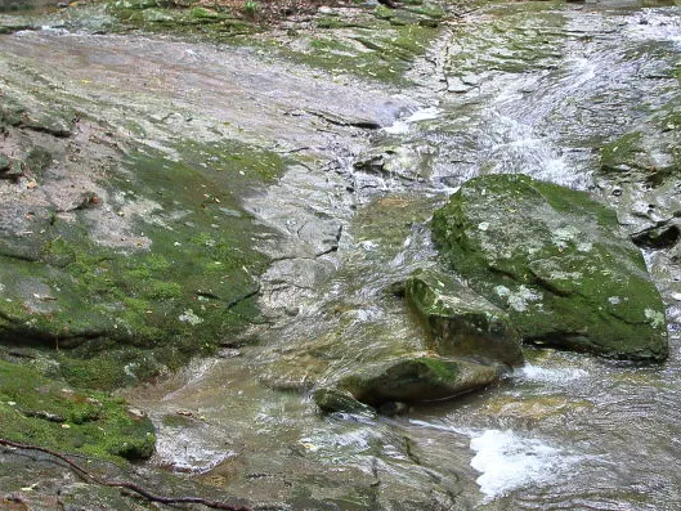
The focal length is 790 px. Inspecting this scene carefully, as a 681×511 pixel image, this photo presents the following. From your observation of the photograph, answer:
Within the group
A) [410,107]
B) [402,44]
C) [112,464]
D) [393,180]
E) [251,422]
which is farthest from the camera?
[402,44]

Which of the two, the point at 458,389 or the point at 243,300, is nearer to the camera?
the point at 458,389

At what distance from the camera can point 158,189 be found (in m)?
6.14

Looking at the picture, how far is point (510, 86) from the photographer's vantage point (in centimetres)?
976

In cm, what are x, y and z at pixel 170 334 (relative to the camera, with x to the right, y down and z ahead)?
(-101, 46, 511)

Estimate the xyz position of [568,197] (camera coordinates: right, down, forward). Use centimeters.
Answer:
(192, -48, 647)

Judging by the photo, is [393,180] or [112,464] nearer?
[112,464]

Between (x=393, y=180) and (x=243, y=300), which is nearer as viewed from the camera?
(x=243, y=300)

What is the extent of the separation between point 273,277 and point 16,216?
1686 millimetres

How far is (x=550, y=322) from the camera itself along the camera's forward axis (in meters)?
5.30

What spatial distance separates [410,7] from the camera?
12.5 metres

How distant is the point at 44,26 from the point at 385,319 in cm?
734

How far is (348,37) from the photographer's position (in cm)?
1096

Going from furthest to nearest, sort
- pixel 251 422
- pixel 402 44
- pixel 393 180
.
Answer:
pixel 402 44 → pixel 393 180 → pixel 251 422

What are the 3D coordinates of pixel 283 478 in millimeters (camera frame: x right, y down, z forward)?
(-230, 972, 3682)

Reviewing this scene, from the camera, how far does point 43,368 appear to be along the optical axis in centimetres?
443

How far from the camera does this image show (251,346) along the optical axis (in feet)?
17.4

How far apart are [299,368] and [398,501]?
5.06ft

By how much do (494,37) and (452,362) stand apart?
789cm

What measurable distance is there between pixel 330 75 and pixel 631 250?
515cm

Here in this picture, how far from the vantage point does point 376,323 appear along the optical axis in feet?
17.8

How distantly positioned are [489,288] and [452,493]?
6.87 feet

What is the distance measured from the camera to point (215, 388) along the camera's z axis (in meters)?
4.84
